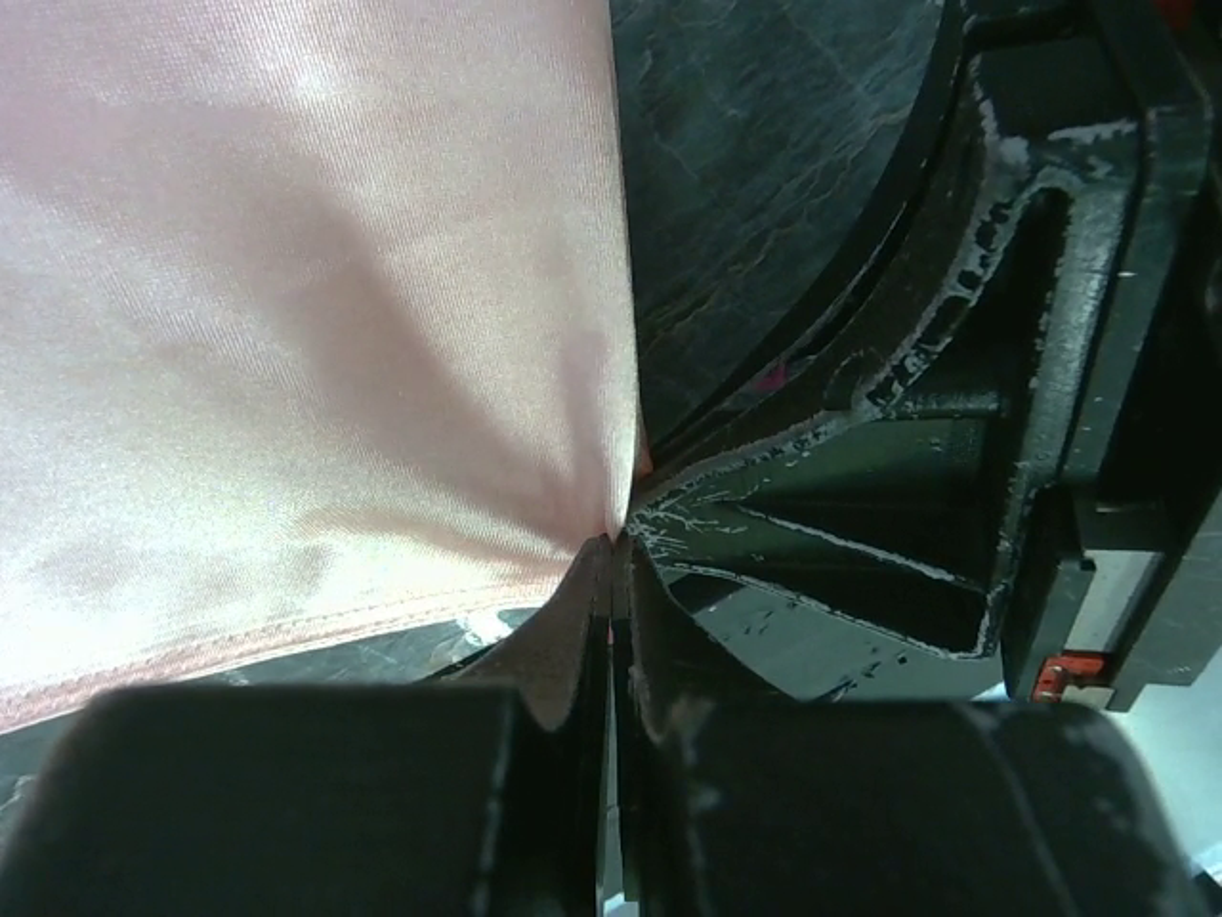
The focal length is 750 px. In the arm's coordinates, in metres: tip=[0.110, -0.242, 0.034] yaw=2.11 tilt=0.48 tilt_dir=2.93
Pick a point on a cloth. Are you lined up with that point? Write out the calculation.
Cloth: pixel (319, 354)
Where the gripper would land: (597, 526)
Offset right in the picture ≈ -0.047 m
Offset up in the picture ≈ 0.041 m
Picture right, in the arm's axes = (cos(yaw), sin(yaw)) = (cos(2.11), sin(2.11)) = (-0.513, 0.858)
Picture up, in the arm's axes = (-sin(yaw), cos(yaw)) = (-0.858, -0.513)
Move = offset right × picture right + offset up × picture up = -0.047 × (-0.513, 0.858) + 0.041 × (-0.858, -0.513) = (-0.011, -0.061) m
Target = tip + move = (0.110, -0.242) + (-0.011, -0.061) = (0.099, -0.303) m
Distance to move = √((-0.011)² + (-0.061)²) = 0.062 m
Lined up (within 0.02 m)? 0.062 ≥ 0.02, so no
